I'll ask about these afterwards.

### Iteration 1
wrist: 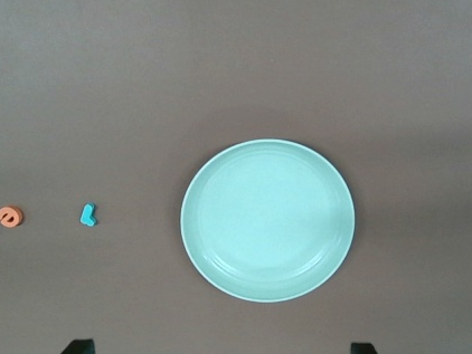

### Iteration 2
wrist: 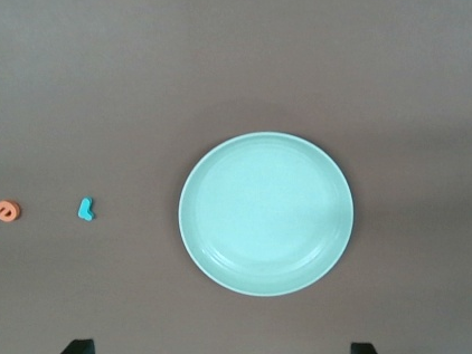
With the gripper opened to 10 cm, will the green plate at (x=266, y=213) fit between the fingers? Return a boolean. False
